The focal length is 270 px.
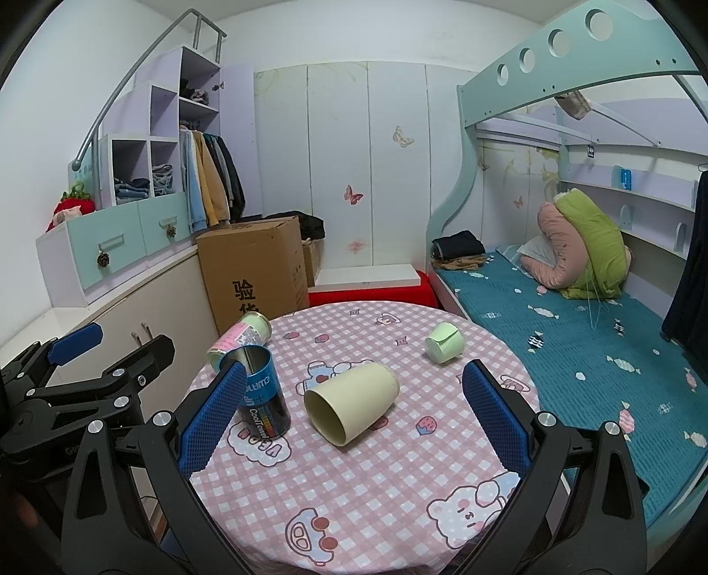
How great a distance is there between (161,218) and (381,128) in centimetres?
140.2

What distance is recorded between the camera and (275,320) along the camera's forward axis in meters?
0.60

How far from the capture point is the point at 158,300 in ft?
2.83

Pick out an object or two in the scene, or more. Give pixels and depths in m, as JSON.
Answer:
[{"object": "bunk bed", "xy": [575, 310], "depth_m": 1.013}]

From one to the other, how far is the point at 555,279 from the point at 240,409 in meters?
1.54

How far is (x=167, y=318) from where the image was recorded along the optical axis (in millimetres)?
907

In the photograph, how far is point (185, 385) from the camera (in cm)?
96.9

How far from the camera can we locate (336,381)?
304mm

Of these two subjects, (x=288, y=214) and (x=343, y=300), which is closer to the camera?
(x=343, y=300)

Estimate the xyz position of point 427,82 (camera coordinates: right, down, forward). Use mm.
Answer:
(492, -1372, 1418)

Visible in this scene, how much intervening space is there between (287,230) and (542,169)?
190.6 cm

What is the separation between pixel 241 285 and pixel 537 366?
126.0cm

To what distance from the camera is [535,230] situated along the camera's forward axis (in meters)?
1.78

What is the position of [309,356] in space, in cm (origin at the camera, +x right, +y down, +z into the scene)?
(-8.1, 12.9, 47.6)

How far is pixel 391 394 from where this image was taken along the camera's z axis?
1.044 ft

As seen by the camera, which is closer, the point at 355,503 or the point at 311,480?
the point at 355,503

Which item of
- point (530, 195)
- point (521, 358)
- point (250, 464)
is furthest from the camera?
point (530, 195)

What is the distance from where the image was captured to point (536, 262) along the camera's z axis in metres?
1.38
